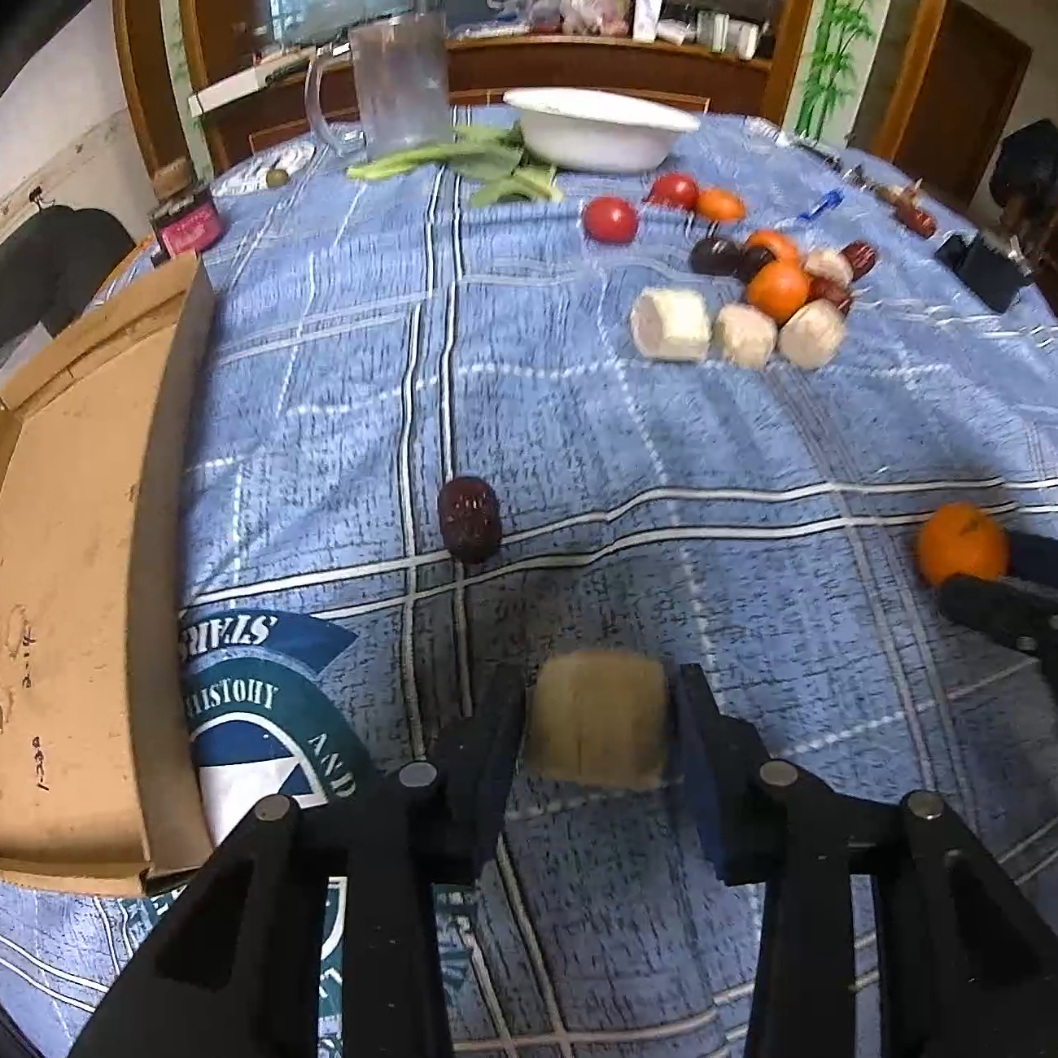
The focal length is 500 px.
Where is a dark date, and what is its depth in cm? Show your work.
Pixel: (469, 519)
Endpoints: (465, 476), (474, 564)
Size in pixels = √((474 - 465)² + (564 - 476)²) = 88 px
Actual size ≈ 2.7 cm
Distance from the camera = focal length · actual size / size in pixels = 500 · 2.7 / 88 = 15.3 cm
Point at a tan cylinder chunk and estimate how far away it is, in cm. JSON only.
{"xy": [599, 721], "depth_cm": 10.4}
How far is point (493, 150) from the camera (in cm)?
28.0
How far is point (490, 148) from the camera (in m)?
0.282
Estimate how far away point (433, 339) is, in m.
0.188
